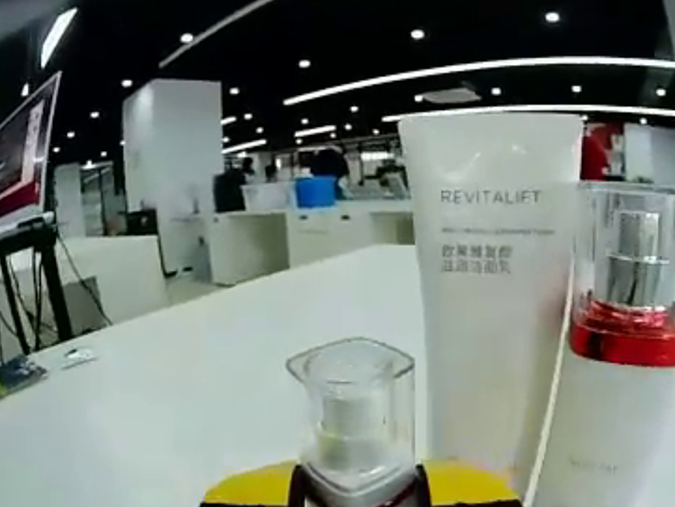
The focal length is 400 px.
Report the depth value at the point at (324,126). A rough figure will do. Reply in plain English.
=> The depth is 585 cm.
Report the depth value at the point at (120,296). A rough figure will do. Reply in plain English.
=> The depth is 185 cm.
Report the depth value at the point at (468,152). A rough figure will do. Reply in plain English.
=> The depth is 12 cm.
